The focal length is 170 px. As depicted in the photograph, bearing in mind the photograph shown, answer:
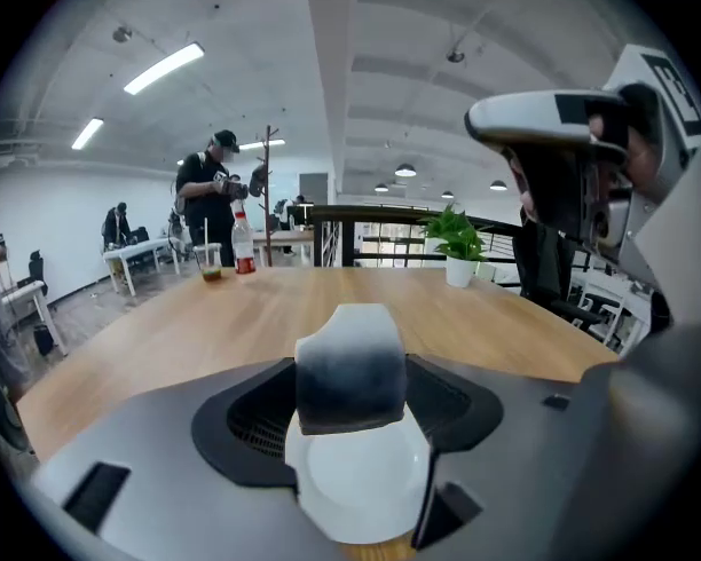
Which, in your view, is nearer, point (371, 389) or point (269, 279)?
point (371, 389)

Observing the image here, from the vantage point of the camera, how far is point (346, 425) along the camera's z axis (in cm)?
8.4

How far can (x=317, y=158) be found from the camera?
14.391 feet

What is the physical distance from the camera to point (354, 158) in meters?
5.399

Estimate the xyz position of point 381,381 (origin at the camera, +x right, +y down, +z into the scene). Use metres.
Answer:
(0.017, 0.055, 0.086)

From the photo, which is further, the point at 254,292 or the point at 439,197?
the point at 439,197

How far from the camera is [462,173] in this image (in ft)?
18.202

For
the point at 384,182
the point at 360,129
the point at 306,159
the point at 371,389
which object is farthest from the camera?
the point at 384,182

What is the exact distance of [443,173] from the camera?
5.882 meters

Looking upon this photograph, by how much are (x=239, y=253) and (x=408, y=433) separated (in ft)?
1.776

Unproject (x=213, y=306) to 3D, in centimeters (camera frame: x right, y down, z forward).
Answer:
(-33.2, 6.5, 35.5)

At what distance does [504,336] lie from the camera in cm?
27.7

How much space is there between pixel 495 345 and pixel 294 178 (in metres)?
5.671

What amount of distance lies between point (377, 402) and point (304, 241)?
1.594 meters

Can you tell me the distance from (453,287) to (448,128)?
5.130 meters

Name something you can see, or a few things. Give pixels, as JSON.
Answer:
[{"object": "small white plate", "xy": [356, 489]}]

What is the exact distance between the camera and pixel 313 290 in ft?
1.555

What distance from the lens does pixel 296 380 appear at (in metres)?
0.085
